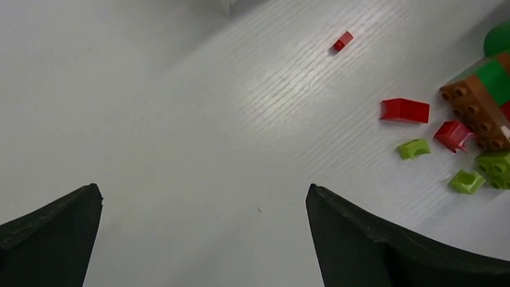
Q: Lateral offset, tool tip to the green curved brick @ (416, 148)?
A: Right by 16.3 cm
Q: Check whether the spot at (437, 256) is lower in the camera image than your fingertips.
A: Yes
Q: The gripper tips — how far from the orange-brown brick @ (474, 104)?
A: 24.0 cm
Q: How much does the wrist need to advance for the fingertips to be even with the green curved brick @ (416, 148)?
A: 10.0 cm
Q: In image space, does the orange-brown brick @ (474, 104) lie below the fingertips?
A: No
